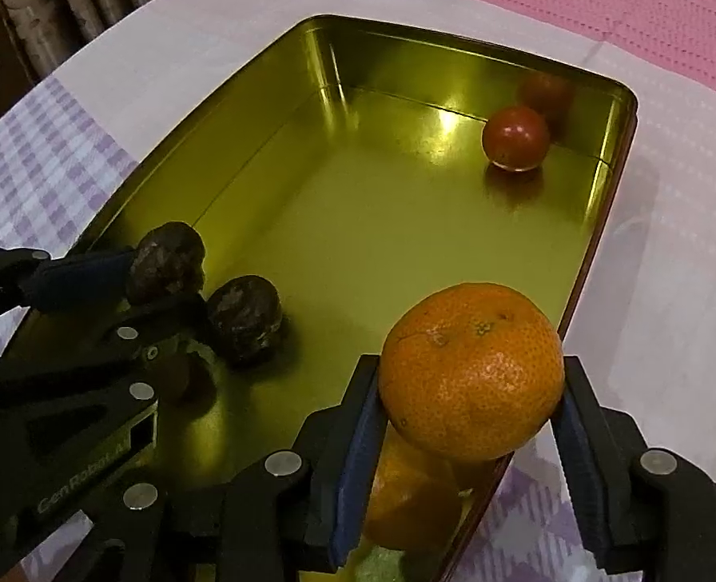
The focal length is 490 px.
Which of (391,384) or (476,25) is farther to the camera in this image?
(476,25)

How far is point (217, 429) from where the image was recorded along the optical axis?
0.595 feet

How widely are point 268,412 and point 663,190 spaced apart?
19.8 centimetres

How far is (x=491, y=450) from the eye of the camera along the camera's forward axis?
98 millimetres

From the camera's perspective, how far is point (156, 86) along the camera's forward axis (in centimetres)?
31.1

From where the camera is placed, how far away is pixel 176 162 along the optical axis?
21.5cm

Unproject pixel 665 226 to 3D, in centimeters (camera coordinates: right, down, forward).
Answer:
(13.4, -2.7, 18.5)

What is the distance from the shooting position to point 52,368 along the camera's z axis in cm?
11.3

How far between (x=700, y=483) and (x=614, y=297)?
0.124 meters

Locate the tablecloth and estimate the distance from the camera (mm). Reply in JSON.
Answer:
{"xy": [710, 197], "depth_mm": 187}

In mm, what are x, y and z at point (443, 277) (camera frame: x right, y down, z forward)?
(33, -5, 193)

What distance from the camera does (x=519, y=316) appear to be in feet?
0.337

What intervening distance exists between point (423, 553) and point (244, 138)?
20.2 cm

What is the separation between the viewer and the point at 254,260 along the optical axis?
21.6cm

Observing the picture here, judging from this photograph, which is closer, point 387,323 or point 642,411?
point 642,411

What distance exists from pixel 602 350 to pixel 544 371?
0.086 m

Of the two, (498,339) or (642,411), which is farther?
(642,411)

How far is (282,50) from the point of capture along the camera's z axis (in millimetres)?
233
